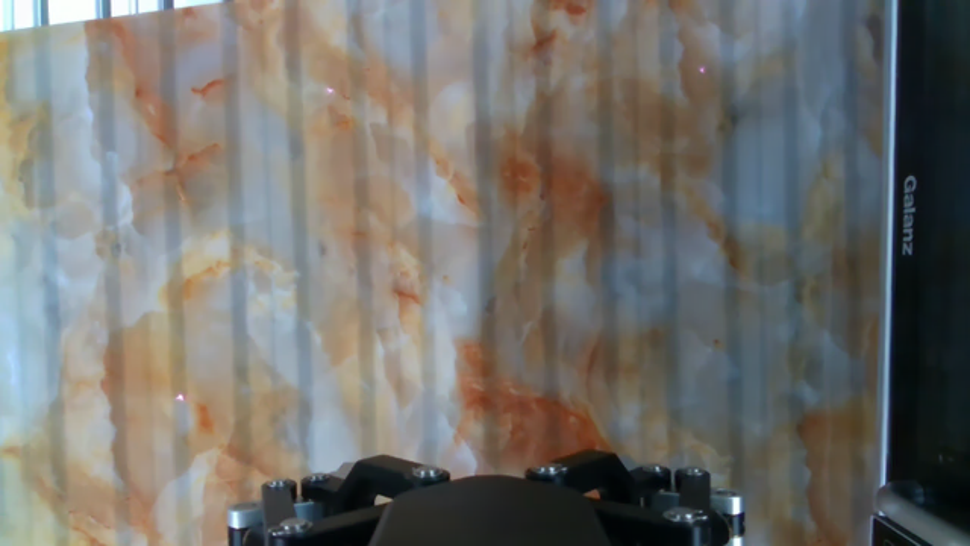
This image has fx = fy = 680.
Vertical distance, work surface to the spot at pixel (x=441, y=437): 0.0 cm
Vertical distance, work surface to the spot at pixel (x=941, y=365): 6.9 cm
